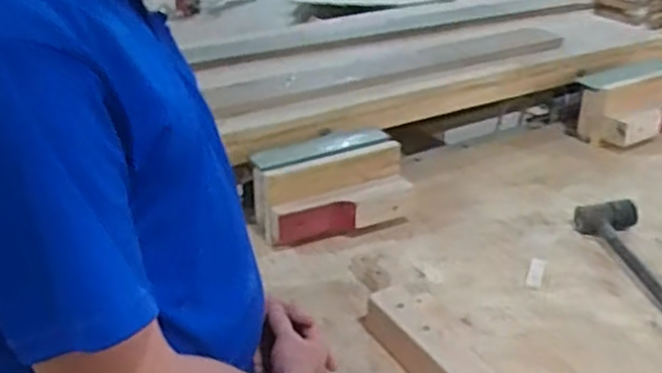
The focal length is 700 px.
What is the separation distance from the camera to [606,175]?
1.346 m

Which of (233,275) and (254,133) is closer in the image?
(233,275)

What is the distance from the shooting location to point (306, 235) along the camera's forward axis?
111.6 cm

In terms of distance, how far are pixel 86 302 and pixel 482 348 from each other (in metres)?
0.575

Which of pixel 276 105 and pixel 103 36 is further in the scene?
pixel 276 105

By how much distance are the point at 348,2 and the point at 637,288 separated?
1.344 metres

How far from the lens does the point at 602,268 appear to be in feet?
3.505

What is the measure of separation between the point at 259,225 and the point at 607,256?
1.815 feet

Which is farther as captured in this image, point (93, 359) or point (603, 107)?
point (603, 107)

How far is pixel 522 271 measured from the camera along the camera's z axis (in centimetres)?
106.2

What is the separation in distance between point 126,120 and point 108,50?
0.052m

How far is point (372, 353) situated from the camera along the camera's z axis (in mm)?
910

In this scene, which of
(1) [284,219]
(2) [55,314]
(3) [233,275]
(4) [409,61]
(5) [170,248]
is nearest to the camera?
(2) [55,314]

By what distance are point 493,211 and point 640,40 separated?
727 millimetres

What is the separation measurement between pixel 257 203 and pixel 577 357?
0.545 meters

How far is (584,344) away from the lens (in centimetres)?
93.4

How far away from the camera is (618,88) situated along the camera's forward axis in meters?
1.360

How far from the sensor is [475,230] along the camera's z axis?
3.856ft

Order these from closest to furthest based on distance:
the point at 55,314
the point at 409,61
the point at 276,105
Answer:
the point at 55,314 → the point at 276,105 → the point at 409,61

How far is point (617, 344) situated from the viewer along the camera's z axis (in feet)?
3.054

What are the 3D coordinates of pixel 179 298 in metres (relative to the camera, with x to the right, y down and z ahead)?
(-0.132, 0.098, 0.612)

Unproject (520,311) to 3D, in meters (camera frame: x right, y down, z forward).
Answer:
(0.268, 0.177, 0.988)

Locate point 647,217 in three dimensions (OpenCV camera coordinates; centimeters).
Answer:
(54.8, 5.4, 121.1)
